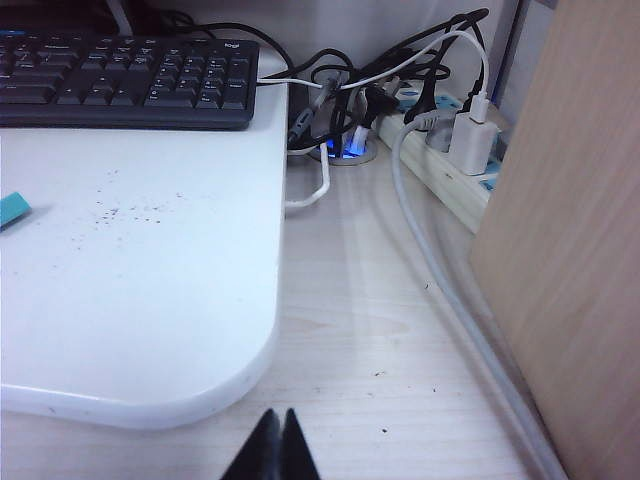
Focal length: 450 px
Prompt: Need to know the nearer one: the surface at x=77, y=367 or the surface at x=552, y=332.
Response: The surface at x=77, y=367.

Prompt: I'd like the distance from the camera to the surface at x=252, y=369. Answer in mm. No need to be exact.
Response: 193 millimeters.

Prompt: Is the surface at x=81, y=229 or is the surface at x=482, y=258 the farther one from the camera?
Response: The surface at x=482, y=258.

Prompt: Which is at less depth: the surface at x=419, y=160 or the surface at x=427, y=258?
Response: The surface at x=427, y=258.

